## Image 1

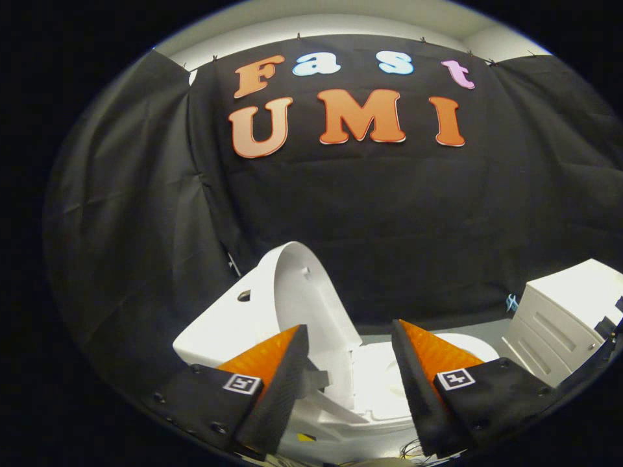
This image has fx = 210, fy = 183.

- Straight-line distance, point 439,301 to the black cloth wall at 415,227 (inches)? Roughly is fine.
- 20 in.
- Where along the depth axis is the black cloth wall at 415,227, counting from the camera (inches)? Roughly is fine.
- 34 in.
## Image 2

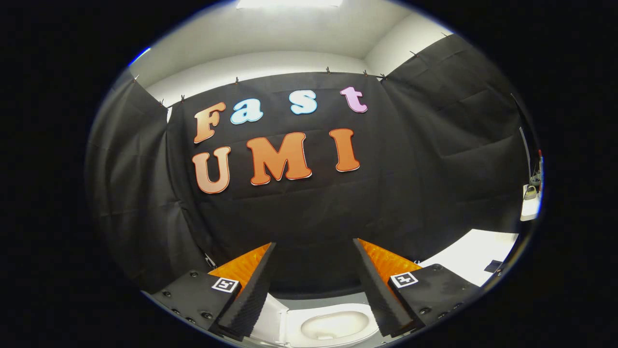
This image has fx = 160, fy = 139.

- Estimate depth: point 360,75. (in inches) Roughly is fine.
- 51 in.
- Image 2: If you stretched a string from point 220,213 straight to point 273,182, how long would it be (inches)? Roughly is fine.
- 18 in.
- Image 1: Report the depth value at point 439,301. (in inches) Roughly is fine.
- 37 in.
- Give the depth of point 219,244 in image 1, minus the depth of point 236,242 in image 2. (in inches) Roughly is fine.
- 6 in.
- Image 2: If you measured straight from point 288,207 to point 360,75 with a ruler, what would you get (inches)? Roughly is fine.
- 66 in.
